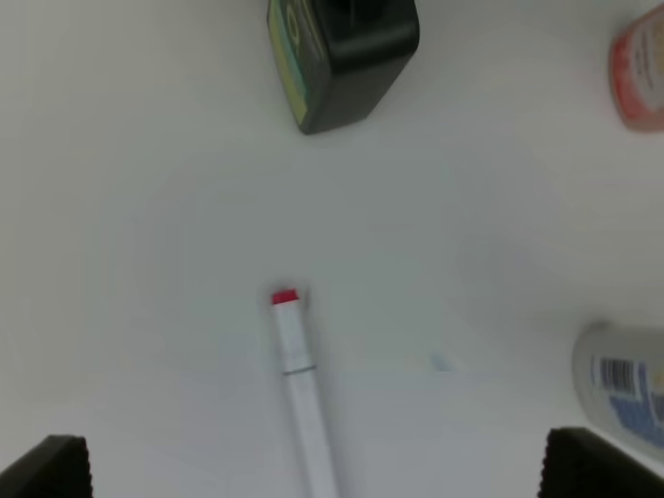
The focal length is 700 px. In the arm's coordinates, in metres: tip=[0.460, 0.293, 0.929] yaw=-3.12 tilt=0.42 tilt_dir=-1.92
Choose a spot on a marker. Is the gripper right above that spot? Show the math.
Marker: pixel (304, 406)
Where the gripper would land: (234, 340)
Offset right in the image ≈ 0.032 m
Offset up in the image ≈ -0.033 m
Image right, in the arm's axes = (cos(yaw), sin(yaw)) = (cos(-3.12), sin(-3.12)) = (-1.000, -0.022)
Image up, in the arm's axes = (-sin(yaw), cos(yaw)) = (0.022, -1.000)
Move = offset right · image right + offset up · image up = 0.032 · (-1.000, -0.022) + (-0.033) · (0.022, -1.000) = (-0.033, 0.032) m
Goal = tip + move = (0.460, 0.293) + (-0.033, 0.032) = (0.427, 0.325) m
Length of the move = √((-0.033)² + 0.032²) = 0.046 m
Lined up (within 0.02 m)? 0.046 ≥ 0.02, so no
